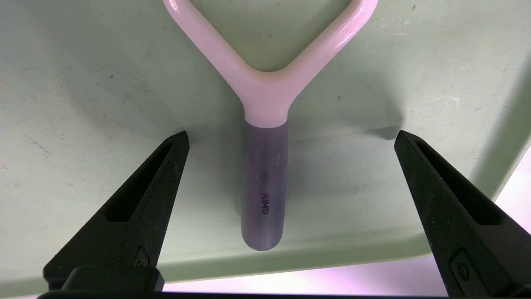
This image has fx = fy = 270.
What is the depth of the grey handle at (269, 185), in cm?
12.3
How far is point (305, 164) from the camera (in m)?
0.137
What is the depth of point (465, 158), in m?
0.137
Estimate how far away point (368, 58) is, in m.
0.102
